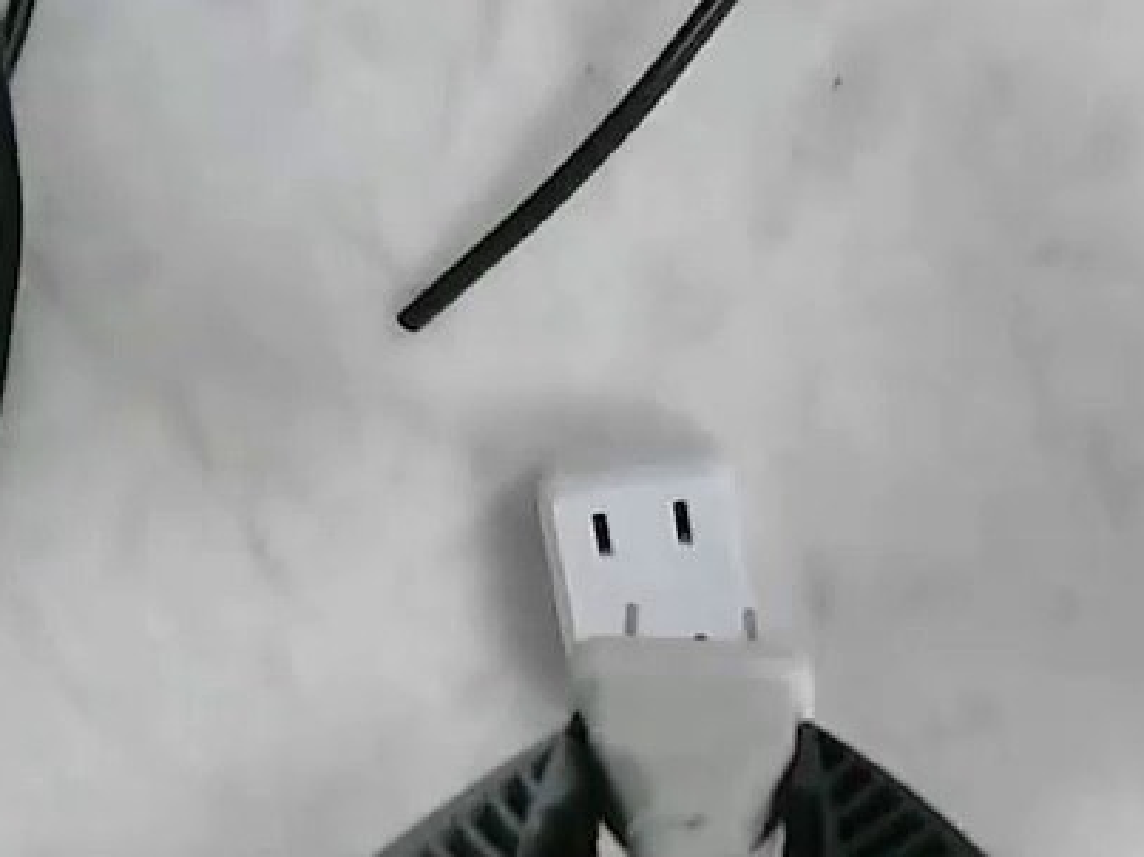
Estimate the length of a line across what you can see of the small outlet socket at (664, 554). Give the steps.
Real size ≈ 3.2 cm
Edge pixels: (549, 569), (741, 545)
Size in the image = sqrt((741 - 549)^2 + (569 - 545)^2) = 193 px
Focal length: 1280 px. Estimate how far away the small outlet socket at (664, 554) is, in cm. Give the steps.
Distance = focal length * real size / size in the image = 1280 * 3.2 / 193 = 21.2 cm
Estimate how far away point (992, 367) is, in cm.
21.9
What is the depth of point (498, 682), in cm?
22.2
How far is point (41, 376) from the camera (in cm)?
20.5
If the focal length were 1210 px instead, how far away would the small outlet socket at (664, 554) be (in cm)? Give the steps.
Distance = focal length * real size / size in the image = 1210 * 3.2 / 193 = 20.1 cm
